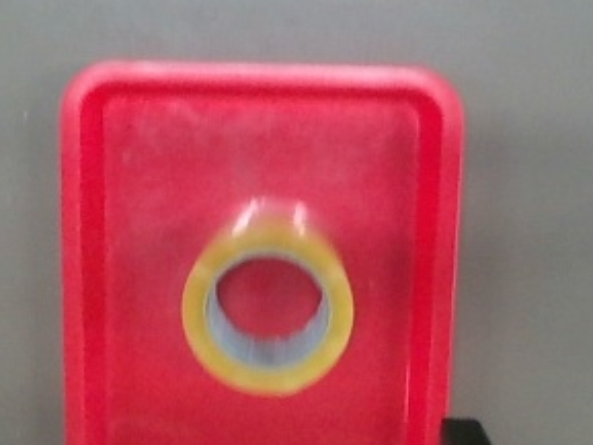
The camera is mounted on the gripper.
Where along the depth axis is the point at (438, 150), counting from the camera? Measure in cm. 52.2
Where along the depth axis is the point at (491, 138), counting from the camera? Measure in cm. 54.9
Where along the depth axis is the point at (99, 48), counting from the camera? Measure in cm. 53.3
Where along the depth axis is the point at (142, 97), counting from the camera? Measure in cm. 53.8
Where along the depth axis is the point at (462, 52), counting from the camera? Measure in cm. 53.5
